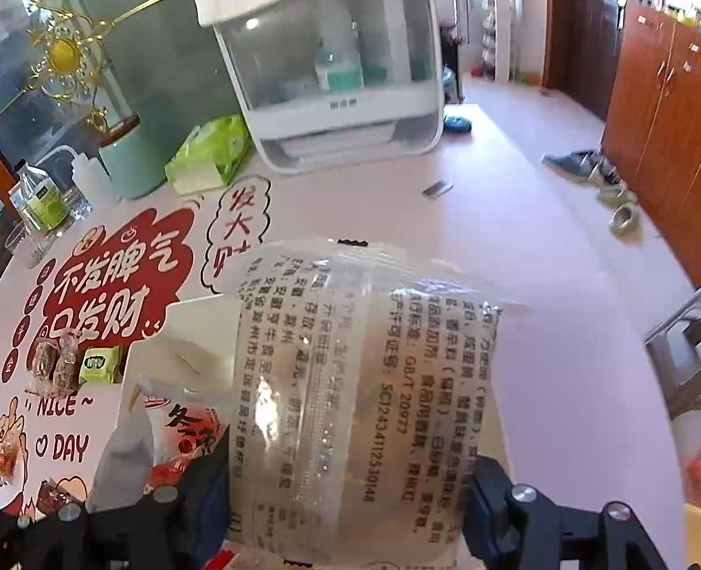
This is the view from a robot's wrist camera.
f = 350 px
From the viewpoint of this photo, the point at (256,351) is 0.096 m away.
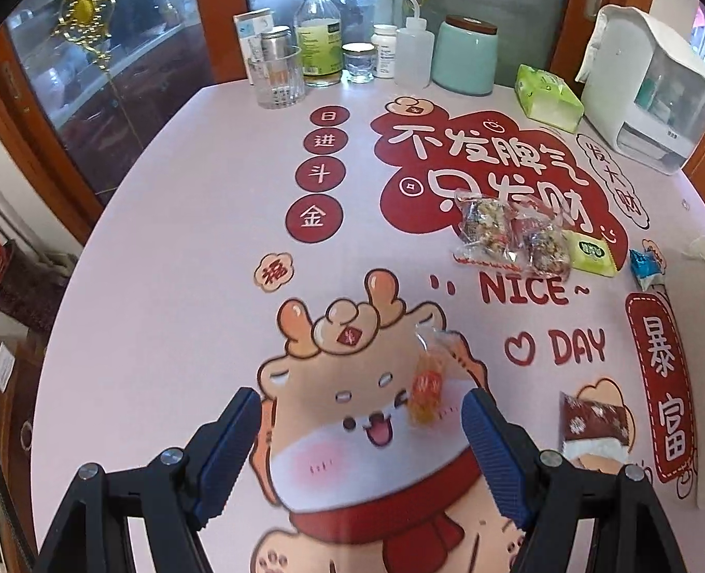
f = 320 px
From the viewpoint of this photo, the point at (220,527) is 0.161 m away.
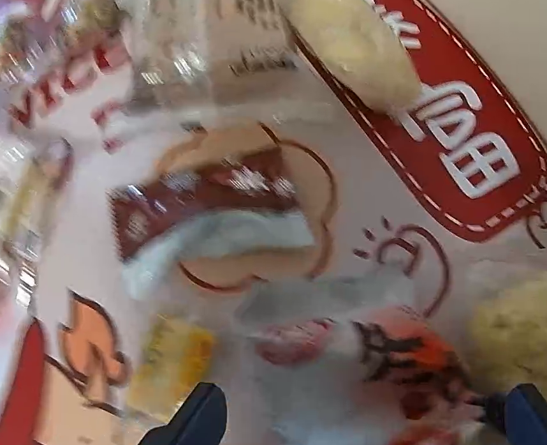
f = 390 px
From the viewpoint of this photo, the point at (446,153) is 0.182 m away.
